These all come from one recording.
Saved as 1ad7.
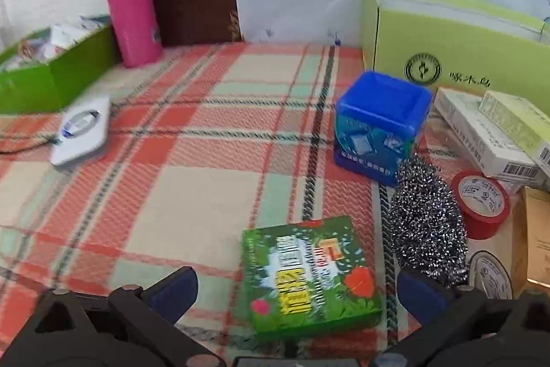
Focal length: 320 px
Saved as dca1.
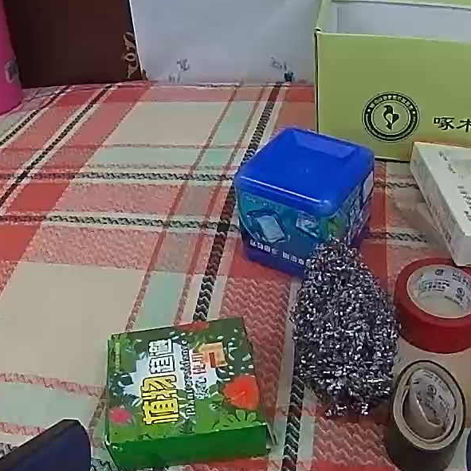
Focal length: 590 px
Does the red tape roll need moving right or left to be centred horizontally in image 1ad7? left
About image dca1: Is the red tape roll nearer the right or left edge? right
